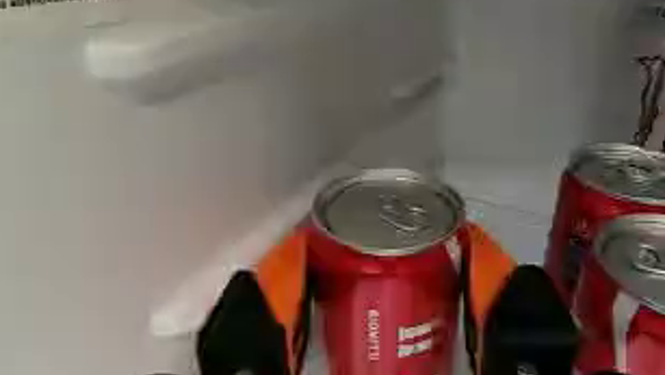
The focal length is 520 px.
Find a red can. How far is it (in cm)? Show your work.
Position in the image: (384, 248)
Edges: (319, 312), (455, 312)
Apparent size = 455 − 319 = 136 px
Physical size ≈ 4.0 cm
Distance = focal length × physical size / apparent size = 520 × 4.0 / 136 = 15.3 cm
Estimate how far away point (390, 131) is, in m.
0.298
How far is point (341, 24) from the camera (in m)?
0.224
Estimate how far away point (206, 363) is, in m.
0.123
